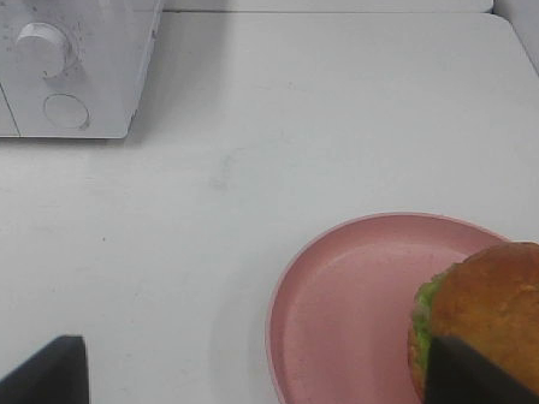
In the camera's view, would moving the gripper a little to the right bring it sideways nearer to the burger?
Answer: yes
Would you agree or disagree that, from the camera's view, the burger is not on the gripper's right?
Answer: disagree
